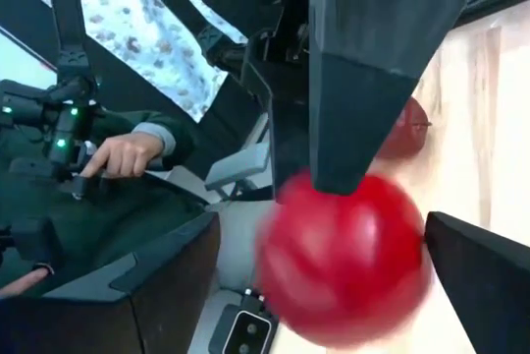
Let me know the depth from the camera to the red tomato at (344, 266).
Looks like 0.101 meters.
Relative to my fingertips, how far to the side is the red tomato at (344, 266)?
I'd say 0.003 meters to the right.
